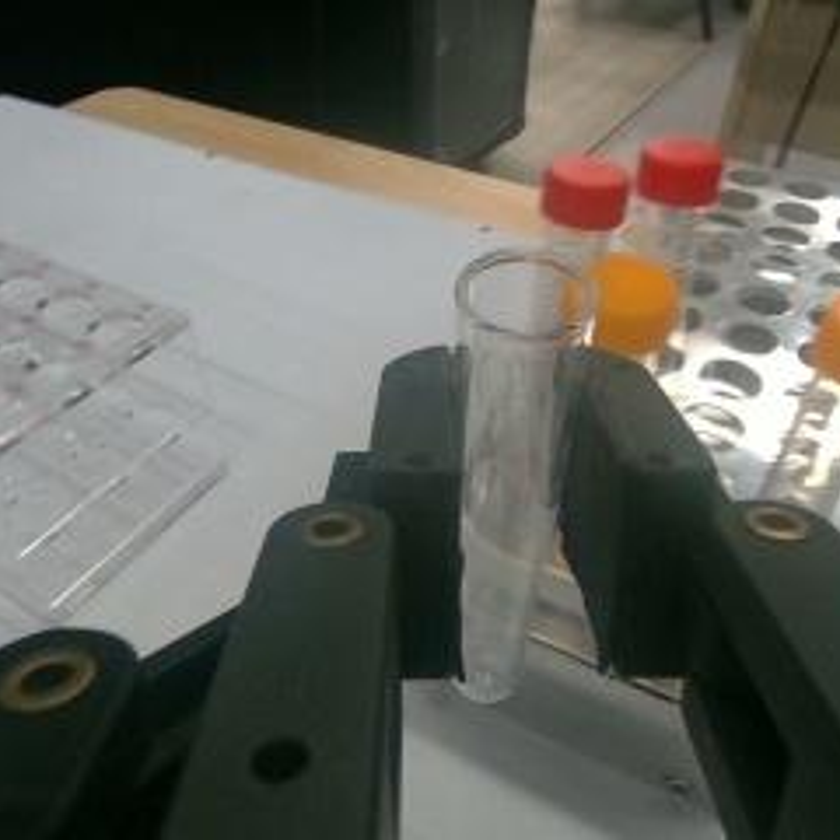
Prompt: What would you say the width of the red cap near [586, 183] is?
Response: 2.0 cm

